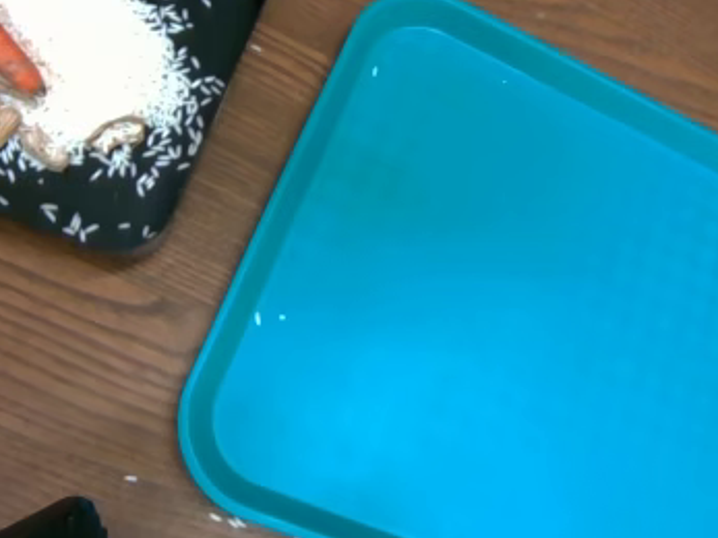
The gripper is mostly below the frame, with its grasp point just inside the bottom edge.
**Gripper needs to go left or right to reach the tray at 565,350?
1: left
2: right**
2

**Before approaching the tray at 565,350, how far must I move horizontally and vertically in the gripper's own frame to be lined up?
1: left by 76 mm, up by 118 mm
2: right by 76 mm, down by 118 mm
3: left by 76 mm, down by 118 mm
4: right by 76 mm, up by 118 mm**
2

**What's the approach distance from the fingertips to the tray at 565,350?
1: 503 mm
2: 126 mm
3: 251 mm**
3

